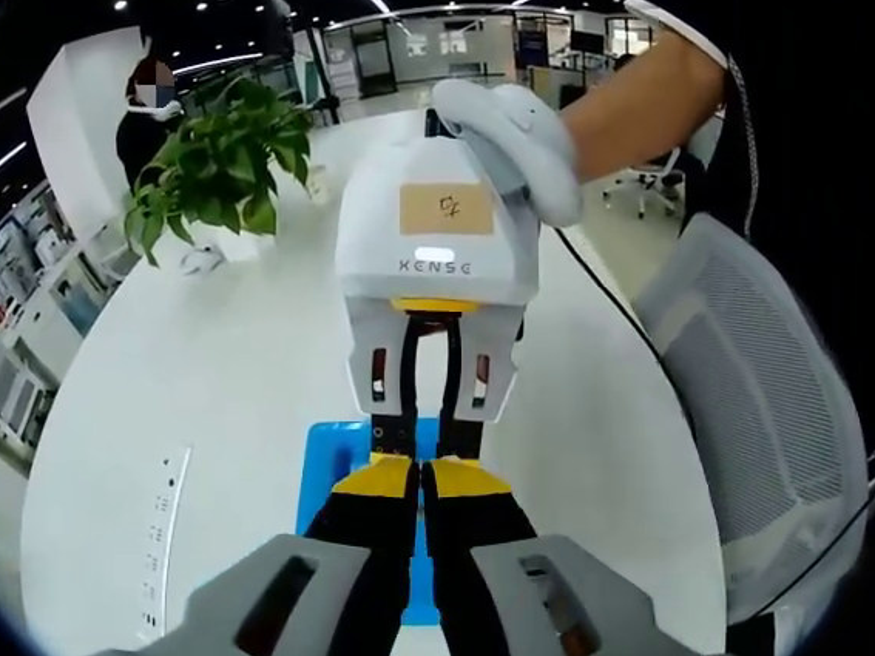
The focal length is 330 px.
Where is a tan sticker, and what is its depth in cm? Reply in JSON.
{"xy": [434, 207], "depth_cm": 8.5}
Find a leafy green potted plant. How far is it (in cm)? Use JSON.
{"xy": [207, 176], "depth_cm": 39.0}
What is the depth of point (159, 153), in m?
0.428
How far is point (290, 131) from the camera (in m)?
0.443
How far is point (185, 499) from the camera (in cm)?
25.7
